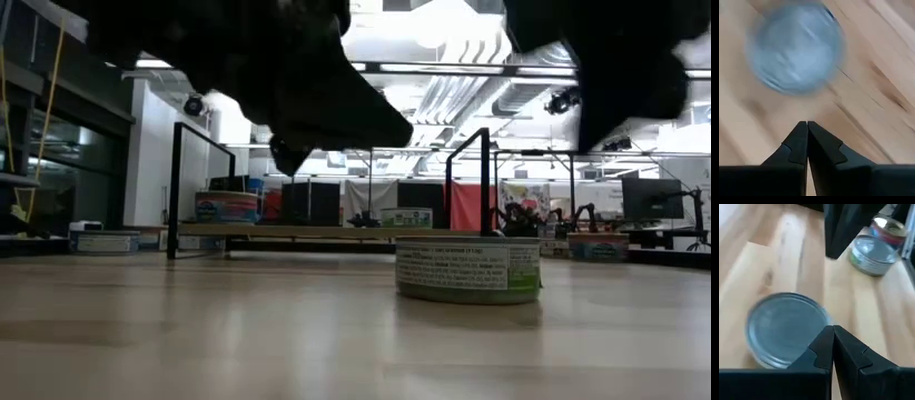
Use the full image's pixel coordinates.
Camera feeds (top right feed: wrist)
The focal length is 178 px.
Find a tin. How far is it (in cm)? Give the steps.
Location: (797, 49)
Endpoints: (761, 81), (830, 12)
Apparent span = √((830 − 761)² + (81 − 12)²) = 98 px
Physical span ≈ 10.1 cm
Depth = focal length × physical span / apparent span = 178 × 10.1 / 98 = 18.3 cm
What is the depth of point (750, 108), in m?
0.204
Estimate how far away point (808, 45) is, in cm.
18.4
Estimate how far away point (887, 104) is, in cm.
16.6
